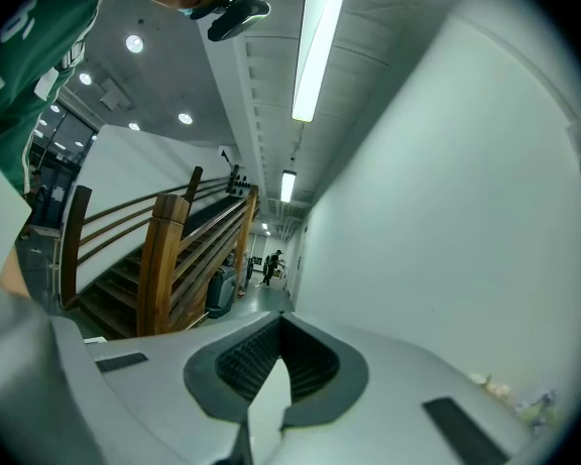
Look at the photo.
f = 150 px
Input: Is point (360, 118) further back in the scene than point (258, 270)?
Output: no
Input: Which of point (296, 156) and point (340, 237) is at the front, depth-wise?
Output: point (340, 237)
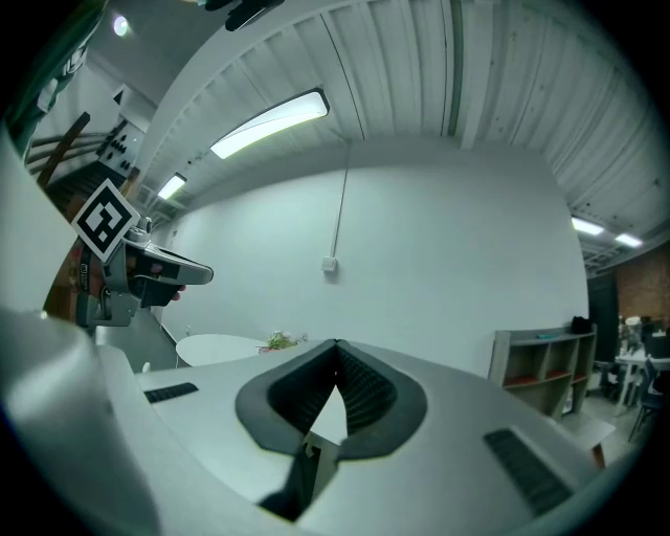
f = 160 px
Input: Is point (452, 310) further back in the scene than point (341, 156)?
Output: no
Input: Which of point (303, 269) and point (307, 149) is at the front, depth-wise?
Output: point (303, 269)
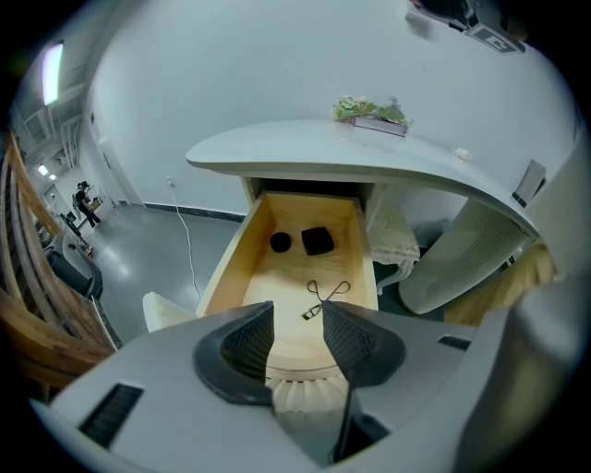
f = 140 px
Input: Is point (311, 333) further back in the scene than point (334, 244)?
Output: no
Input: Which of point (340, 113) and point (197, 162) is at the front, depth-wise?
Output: point (197, 162)
